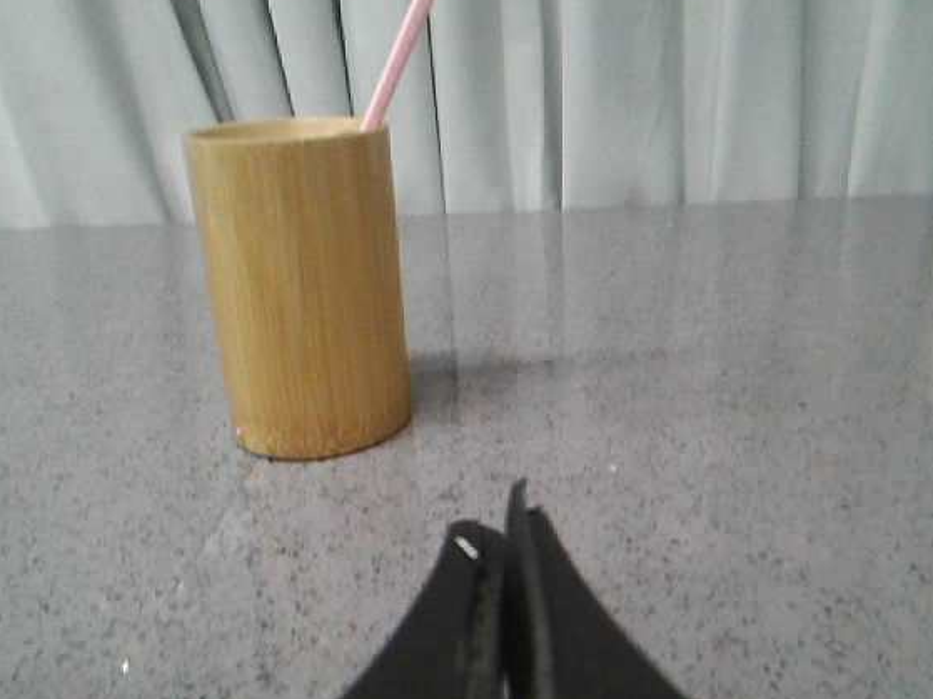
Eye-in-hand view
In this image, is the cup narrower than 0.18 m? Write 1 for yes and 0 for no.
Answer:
1
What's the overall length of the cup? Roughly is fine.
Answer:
approx. 0.15 m
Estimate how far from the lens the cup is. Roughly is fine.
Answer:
approx. 0.31 m
